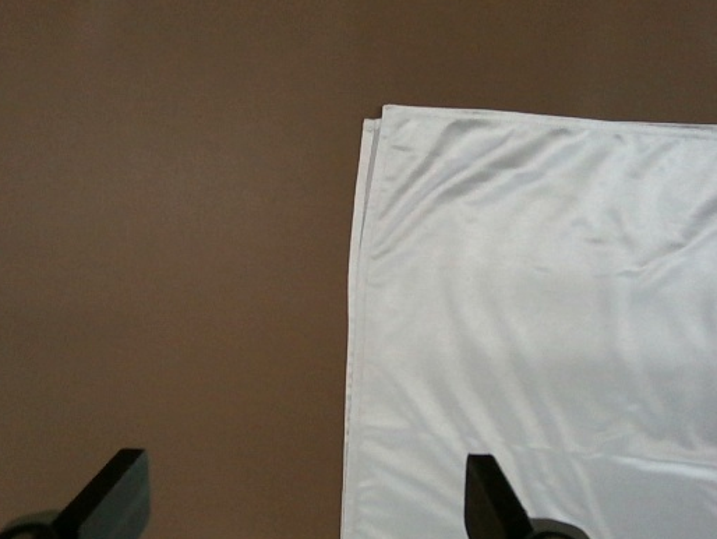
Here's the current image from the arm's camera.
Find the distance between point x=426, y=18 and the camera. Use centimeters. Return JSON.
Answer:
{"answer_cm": 54.9}
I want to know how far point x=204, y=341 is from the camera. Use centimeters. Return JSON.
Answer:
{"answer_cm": 57.4}
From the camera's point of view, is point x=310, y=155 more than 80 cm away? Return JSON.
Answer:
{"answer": false}
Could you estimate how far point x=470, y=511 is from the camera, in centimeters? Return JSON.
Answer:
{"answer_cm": 14.6}
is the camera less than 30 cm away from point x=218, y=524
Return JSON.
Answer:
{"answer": false}
